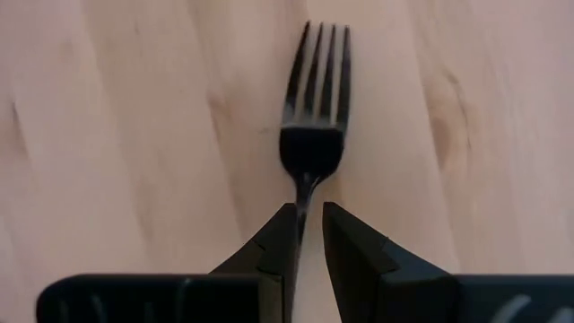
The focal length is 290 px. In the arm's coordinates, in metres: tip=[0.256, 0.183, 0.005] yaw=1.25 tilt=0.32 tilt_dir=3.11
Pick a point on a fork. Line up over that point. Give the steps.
Fork: at (311, 137)
Spot straight below the gripper: (313, 208)
Error right in the image ≈ -0.001 m
Error up in the image ≈ 0.028 m
Image right, in the arm's axes = (cos(yaw), sin(yaw)) = (cos(1.25), sin(1.25)) = (0.315, 0.949)
Image up, in the arm's axes = (-sin(yaw), cos(yaw)) = (-0.949, 0.315)
Move = error right × image right + error up × image up = -0.001 × (0.315, 0.949) + 0.028 × (-0.949, 0.315) = (-0.027, 0.008) m
Goal = tip + move = (0.256, 0.183) + (-0.027, 0.008) = (0.229, 0.191) m
Length of the move = √((-0.027)² + 0.008²) = 0.028 m
Lined up already (within 0.02 m)? 0.028 ≥ 0.02, so no
